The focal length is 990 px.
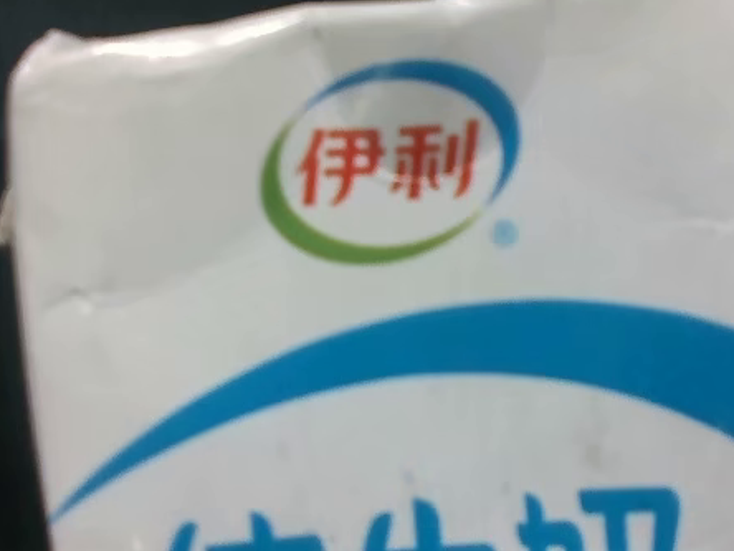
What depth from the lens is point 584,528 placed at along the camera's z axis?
2.84 inches

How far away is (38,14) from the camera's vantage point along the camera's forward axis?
1.204ft

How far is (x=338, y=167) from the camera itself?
0.074 meters

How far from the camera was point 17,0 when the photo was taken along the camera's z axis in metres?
0.368

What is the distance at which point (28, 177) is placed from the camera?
2.92 inches

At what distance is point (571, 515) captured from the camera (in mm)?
72

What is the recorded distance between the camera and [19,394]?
0.999 ft

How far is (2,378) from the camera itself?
306 mm

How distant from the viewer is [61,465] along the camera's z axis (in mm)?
72
